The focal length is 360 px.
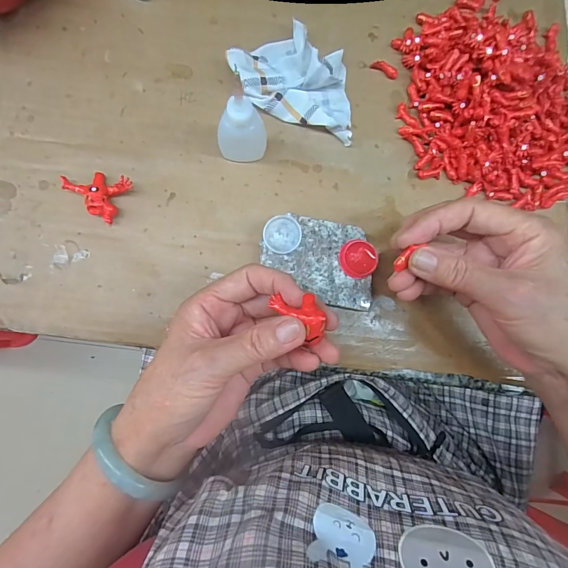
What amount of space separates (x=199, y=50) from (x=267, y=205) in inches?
5.34

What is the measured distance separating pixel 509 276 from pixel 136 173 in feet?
0.854

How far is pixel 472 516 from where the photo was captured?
0.195 metres

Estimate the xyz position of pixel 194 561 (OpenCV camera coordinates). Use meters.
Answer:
(-0.041, 0.126, 0.163)

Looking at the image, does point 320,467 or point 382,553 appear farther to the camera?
point 320,467

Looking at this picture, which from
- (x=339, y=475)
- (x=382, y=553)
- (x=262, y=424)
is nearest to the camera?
(x=382, y=553)

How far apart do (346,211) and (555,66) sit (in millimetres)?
198

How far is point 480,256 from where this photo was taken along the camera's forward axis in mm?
231

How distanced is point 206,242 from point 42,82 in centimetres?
17.7

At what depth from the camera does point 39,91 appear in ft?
0.906

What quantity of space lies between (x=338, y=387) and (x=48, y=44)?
1.223 ft

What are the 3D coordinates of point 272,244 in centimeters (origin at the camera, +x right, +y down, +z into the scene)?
(-0.8, -2.9, 26.0)

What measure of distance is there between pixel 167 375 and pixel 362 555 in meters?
0.130

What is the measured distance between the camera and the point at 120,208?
0.893 ft

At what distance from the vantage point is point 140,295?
0.883 feet

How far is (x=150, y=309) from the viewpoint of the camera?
0.882 ft

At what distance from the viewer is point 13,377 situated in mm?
1127

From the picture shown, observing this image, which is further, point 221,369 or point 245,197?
point 245,197

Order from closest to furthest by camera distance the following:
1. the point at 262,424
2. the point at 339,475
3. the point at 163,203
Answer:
the point at 339,475, the point at 163,203, the point at 262,424

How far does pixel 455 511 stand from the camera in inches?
7.76

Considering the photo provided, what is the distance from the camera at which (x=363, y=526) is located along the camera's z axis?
0.606 feet

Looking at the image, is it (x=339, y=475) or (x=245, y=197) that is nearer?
(x=339, y=475)

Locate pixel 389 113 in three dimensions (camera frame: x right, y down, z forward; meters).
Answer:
(0.086, -0.139, 0.293)
